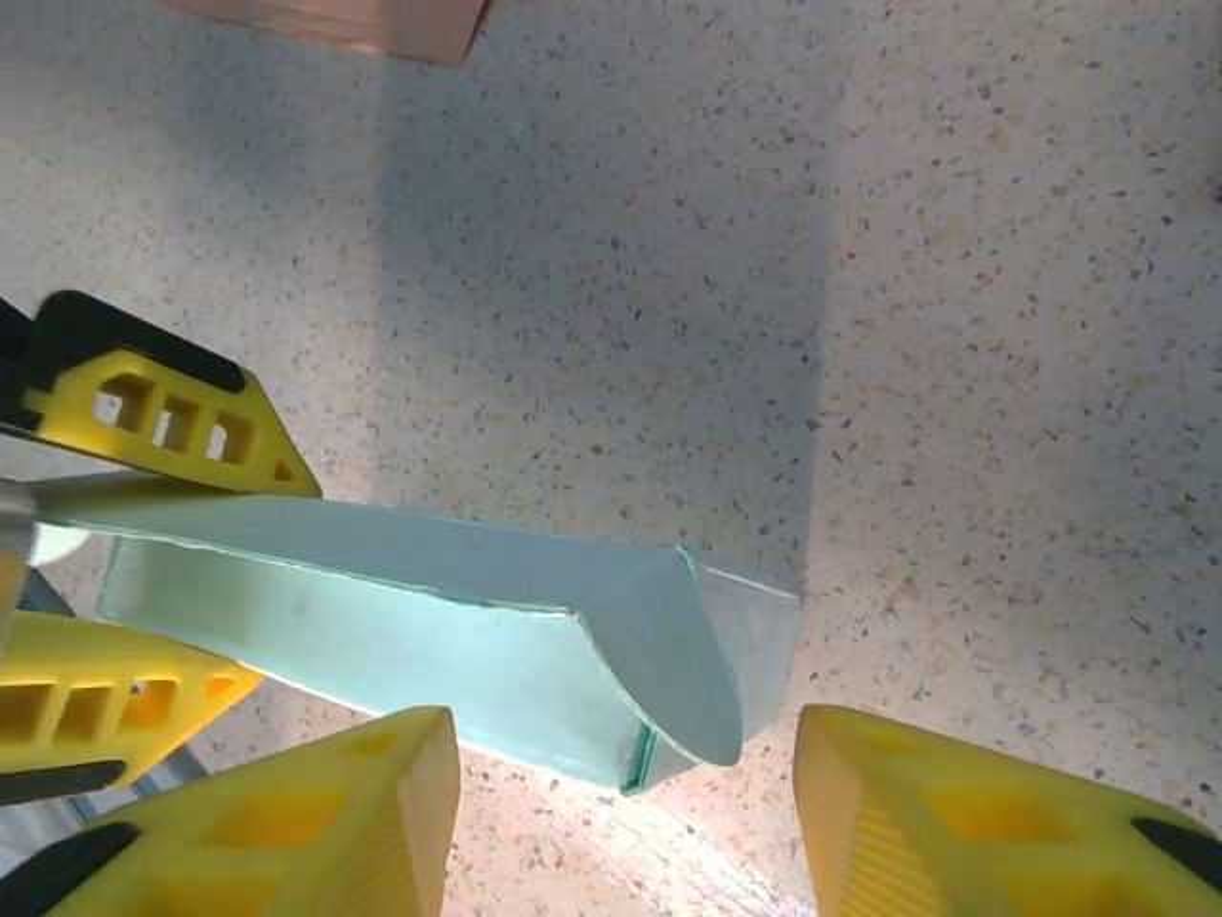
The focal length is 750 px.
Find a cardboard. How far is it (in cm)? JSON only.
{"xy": [537, 673], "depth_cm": 12.5}
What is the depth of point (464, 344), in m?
0.283
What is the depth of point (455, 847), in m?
0.245
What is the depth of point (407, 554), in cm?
11.9
